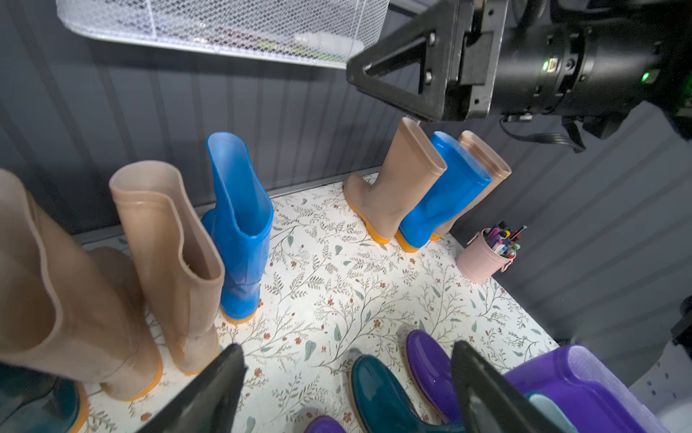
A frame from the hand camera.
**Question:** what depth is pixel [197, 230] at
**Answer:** 8.7 in

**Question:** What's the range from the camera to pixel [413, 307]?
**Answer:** 22.1 in

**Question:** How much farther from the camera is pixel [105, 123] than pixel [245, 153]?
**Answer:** 2.4 in

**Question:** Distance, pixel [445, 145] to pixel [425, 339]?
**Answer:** 15.2 in

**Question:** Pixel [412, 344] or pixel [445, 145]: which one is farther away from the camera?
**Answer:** Pixel [445, 145]

